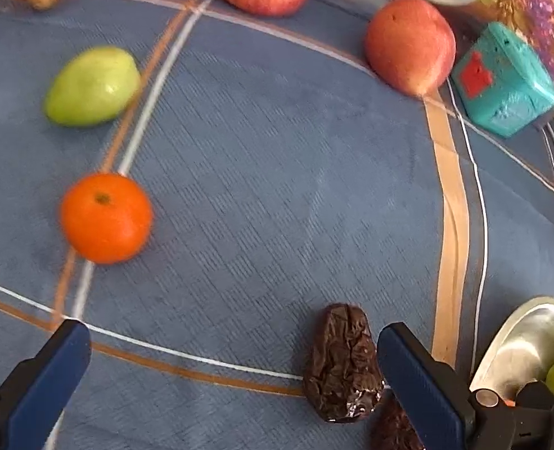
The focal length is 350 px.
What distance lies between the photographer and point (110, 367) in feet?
0.426

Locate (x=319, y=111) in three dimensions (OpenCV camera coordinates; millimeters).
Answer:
(29, -72, 212)

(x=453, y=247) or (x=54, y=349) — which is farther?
(x=453, y=247)

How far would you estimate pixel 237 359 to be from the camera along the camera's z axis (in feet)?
0.492

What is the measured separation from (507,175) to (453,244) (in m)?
0.130

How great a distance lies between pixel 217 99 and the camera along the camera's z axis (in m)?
0.192

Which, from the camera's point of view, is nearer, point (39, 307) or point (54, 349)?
point (54, 349)

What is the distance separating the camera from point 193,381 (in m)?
0.140

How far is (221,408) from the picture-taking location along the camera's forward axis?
0.458ft

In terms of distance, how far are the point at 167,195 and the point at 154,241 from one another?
0.97 inches

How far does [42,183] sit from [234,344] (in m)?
0.125

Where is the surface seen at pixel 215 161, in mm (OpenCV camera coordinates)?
(-32, -33, 178)

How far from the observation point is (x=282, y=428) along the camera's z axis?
0.144 meters

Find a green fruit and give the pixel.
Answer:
(91, 86)

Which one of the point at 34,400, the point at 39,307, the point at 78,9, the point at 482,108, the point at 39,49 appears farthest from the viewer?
the point at 482,108

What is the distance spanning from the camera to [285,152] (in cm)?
19.3

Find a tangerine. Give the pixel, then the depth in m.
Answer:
(106,218), 0.124 m

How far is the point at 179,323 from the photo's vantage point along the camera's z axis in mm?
147

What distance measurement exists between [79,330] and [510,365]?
27.7cm
